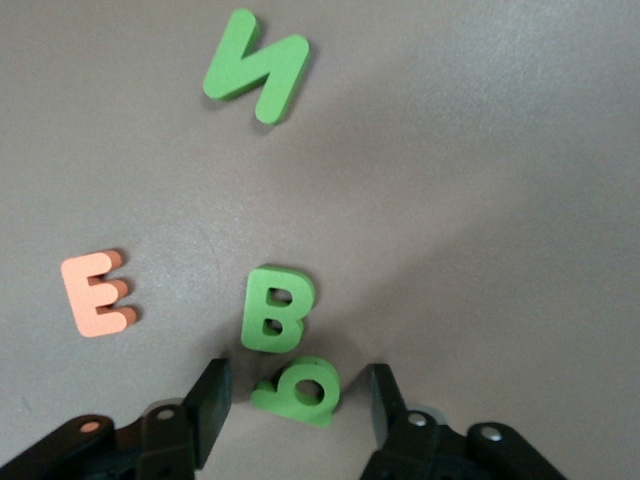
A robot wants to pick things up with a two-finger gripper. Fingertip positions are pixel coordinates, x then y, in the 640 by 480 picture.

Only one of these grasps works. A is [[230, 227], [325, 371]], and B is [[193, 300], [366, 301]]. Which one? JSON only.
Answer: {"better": "B", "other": "blocked"}

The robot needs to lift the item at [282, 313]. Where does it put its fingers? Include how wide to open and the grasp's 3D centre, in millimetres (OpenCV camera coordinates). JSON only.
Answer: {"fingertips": [[225, 302], [332, 308]], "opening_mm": 42, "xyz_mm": [-17, 24, 150]}

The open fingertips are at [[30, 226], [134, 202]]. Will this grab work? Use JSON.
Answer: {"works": false, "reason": "misses"}

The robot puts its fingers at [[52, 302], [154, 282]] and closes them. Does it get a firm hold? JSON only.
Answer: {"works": true}

